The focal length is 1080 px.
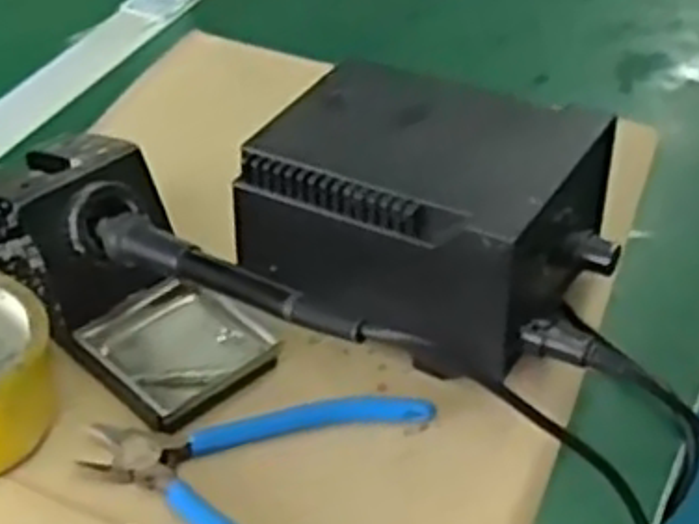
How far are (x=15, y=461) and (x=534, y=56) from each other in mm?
465

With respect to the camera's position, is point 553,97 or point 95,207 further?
point 553,97

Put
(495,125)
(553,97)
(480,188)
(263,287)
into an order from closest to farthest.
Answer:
(263,287) < (480,188) < (495,125) < (553,97)

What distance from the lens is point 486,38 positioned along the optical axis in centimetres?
79.3

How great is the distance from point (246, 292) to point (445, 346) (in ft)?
0.36

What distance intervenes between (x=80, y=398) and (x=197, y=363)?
5.5 centimetres

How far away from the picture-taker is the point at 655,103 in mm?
715

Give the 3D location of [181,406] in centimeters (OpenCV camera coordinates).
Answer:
(-7.3, 6.2, 46.2)

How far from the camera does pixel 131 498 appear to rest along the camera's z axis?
0.43 meters

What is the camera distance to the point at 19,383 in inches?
16.72

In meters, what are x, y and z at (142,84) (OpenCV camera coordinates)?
(-0.130, -0.112, 0.682)

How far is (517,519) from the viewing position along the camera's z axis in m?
0.43

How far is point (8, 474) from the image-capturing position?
43.7cm

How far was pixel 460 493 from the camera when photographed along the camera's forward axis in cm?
44.6

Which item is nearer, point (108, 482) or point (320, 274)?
point (108, 482)

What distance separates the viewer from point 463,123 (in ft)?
1.67

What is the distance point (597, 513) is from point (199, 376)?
0.18 m

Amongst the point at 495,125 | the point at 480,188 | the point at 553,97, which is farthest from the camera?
the point at 553,97

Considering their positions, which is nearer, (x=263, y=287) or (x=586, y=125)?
(x=263, y=287)

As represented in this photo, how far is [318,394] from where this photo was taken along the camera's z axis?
49.6 centimetres

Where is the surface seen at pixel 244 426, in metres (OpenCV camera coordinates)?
(-0.045, 0.070, 0.460)

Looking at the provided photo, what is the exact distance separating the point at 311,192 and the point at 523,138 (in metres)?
0.10

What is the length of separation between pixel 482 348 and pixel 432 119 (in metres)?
0.11
